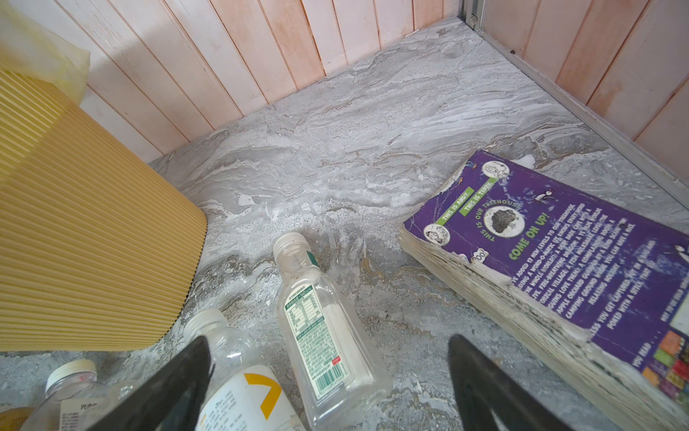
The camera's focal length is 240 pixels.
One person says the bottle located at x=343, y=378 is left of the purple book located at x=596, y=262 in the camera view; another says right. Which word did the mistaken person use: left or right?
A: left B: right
B
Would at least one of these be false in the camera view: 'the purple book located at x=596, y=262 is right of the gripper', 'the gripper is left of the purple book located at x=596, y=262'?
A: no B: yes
A
